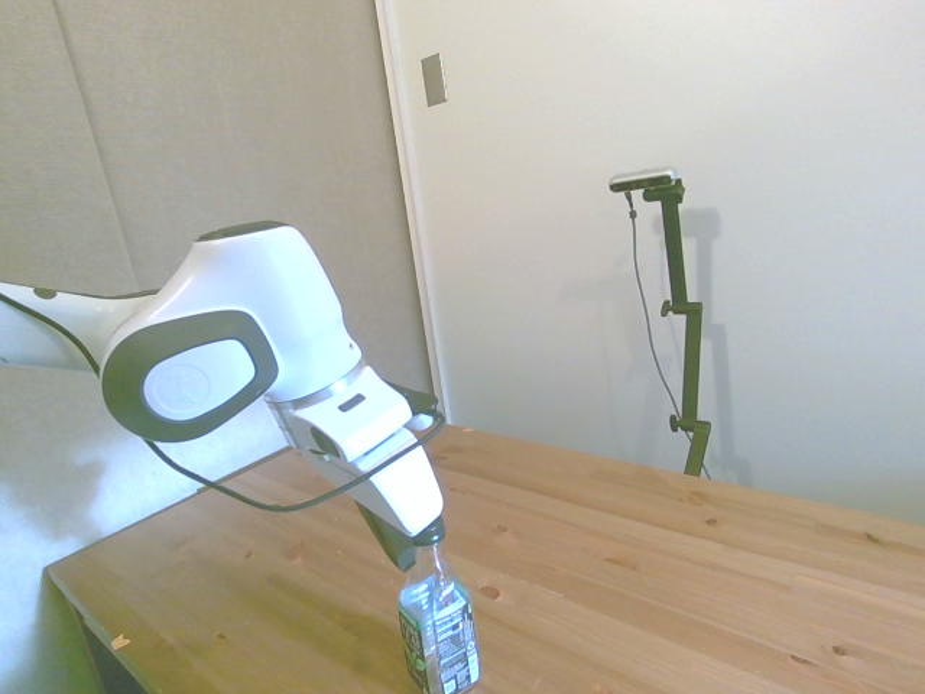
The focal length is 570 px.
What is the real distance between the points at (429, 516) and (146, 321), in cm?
24.3
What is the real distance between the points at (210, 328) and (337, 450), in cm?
12.2
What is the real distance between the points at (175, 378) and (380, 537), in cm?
25.4
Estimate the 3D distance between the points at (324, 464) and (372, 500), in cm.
8.8
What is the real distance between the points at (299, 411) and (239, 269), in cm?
11.6
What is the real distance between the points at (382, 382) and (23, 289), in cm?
27.3
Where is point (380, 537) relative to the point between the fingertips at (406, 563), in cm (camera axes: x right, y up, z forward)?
-2.3, 3.2, -1.9
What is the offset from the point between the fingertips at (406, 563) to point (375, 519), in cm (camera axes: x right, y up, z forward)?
-2.6, 5.3, -3.4
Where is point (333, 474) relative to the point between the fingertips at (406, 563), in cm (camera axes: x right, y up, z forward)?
-6.5, 9.2, -2.7
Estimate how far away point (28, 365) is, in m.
0.430
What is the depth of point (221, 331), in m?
0.379
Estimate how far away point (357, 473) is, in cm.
46.8
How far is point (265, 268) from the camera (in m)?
0.402
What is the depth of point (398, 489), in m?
0.421
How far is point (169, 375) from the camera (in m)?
0.368
